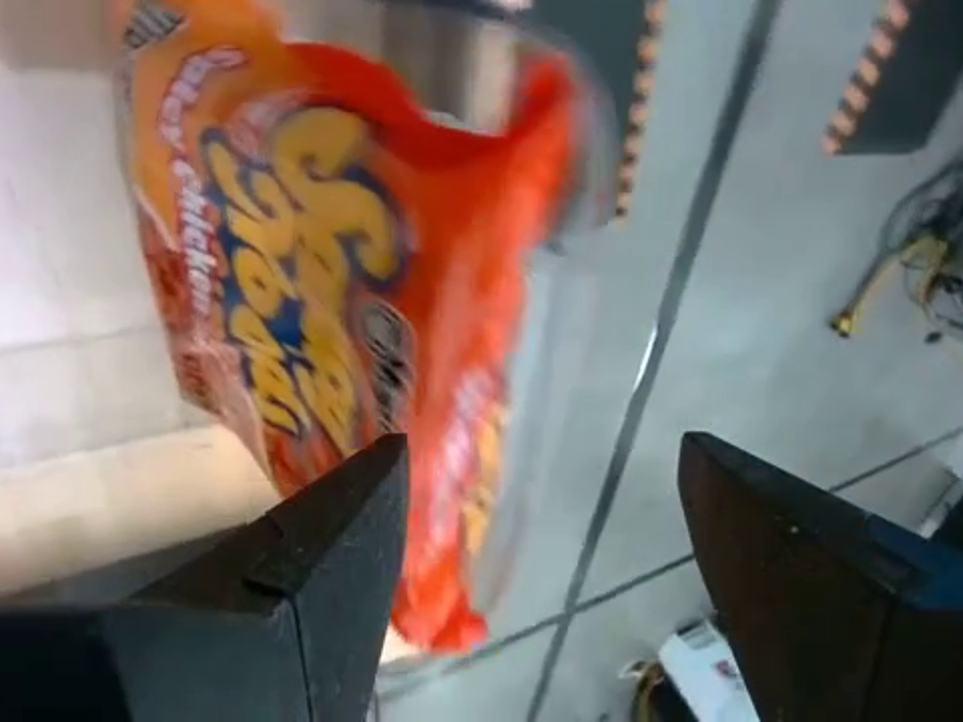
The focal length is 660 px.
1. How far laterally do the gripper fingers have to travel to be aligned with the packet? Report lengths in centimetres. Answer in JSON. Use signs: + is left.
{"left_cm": 3.6}
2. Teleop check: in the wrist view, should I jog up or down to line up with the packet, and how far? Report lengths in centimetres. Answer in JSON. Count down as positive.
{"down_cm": -4.0}
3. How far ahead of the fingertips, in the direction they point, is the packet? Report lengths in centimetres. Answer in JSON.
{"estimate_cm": 1.4}
